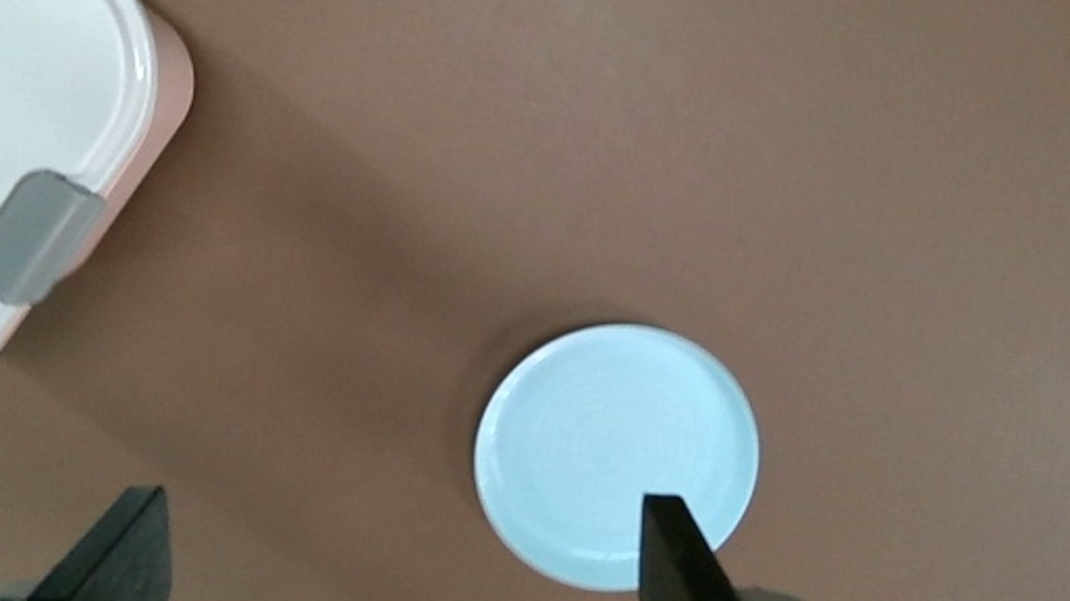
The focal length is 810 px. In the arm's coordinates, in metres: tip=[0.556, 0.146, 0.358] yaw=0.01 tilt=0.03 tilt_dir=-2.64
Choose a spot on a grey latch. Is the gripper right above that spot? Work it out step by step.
Grey latch: at (30, 240)
Spot straight below the gripper: (458, 238)
Offset right in the picture ≈ -0.190 m
Offset up in the picture ≈ 0.027 m
Picture right, in the arm's axes = (cos(yaw), sin(yaw)) = (cos(0.01), sin(0.01)) = (1.000, 0.010)
Picture up, in the arm's axes = (-sin(yaw), cos(yaw)) = (-0.010, 1.000)
Move = offset right × picture right + offset up × picture up = -0.190 × (1.000, 0.010) + 0.027 × (-0.010, 1.000) = (-0.190, 0.025) m
New position = tip + move = (0.556, 0.146) + (-0.190, 0.025) = (0.366, 0.171) m
Distance to move = √((-0.190)² + 0.025²) = 0.192 m
Lined up (within 0.02 m)? 0.192 ≥ 0.02, so no
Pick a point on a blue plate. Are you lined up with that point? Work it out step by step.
Blue plate: at (620, 450)
Spot straight below the gripper: (458, 238)
Offset right in the picture ≈ 0.106 m
Offset up in the picture ≈ -0.145 m
Picture right, in the arm's axes = (cos(yaw), sin(yaw)) = (cos(0.01), sin(0.01)) = (1.000, 0.010)
Picture up, in the arm's axes = (-sin(yaw), cos(yaw)) = (-0.010, 1.000)
Move = offset right × picture right + offset up × picture up = 0.106 × (1.000, 0.010) + (-0.145) × (-0.010, 1.000) = (0.107, -0.144) m
New position = tip + move = (0.556, 0.146) + (0.107, -0.144) = (0.663, 0.002) m
Distance to move = √(0.107² + (-0.144)²) = 0.179 m
Lined up (within 0.02 m)? 0.179 ≥ 0.02, so no
